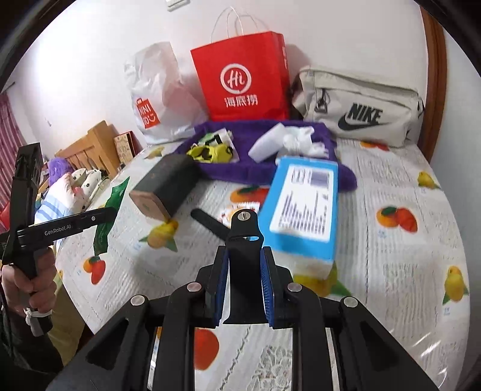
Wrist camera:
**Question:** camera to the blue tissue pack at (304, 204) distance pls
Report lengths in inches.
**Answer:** 8.0

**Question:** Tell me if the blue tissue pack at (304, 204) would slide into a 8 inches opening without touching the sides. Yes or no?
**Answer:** Yes

